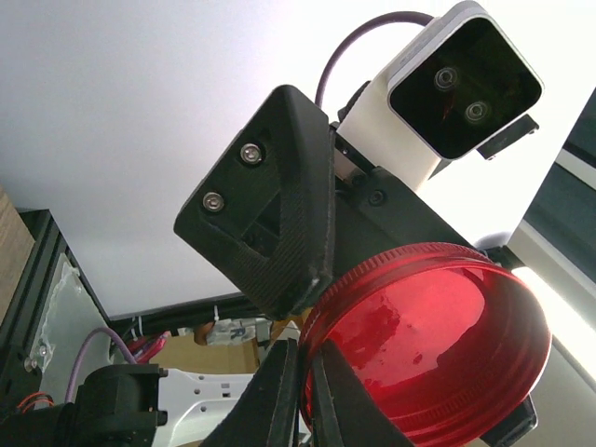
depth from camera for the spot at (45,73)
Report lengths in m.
0.414 m.
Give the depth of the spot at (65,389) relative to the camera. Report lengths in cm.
49.0 cm.
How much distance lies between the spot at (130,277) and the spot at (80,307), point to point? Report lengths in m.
0.100 m.
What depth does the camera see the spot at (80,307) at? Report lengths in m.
0.589 m.
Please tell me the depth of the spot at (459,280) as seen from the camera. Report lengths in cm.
9.8 cm.
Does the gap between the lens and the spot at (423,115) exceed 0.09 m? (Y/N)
Y.
